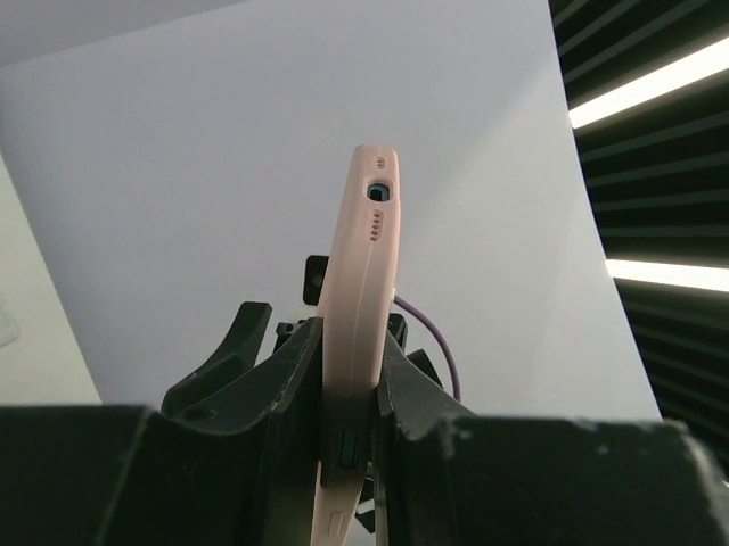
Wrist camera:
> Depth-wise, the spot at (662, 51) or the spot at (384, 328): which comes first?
spot at (384, 328)
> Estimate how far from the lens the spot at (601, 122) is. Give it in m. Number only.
2.39
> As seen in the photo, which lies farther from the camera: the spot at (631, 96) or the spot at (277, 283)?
spot at (631, 96)
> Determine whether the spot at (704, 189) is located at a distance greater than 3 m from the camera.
Nope
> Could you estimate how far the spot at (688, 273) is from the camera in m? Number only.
2.14
